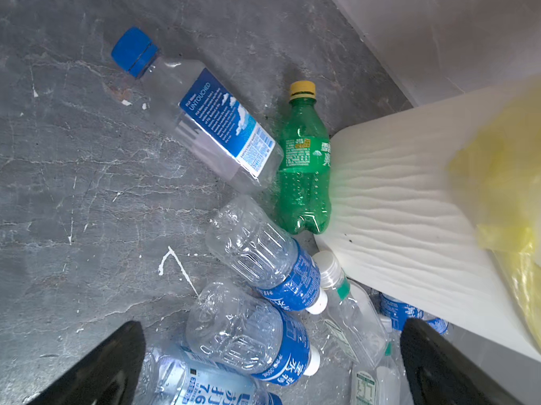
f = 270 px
Q1. With equal real widths, which would appear wider in the image: the green bottle at pixel [305, 141] or the blue cap at pixel [135, 50]?
A1. The blue cap

Q2. Relative to the blue cap at pixel [135, 50], which way, right or left in the camera view, is the gripper's sideways misalignment?
A2. Right

Q3. Between the blue cap at pixel [135, 50] and the image centre, which has the smaller pixel x-coordinate, the centre or the object?
A3. The object

Q4. Is it correct to say that the blue cap at pixel [135, 50] sits nearer to the camera than the green bottle at pixel [305, 141]?
A4. Yes

Q5. Would a line sliding down from the top of the photo reach the green bottle at pixel [305, 141] before the blue cap at pixel [135, 50]?
A5. No

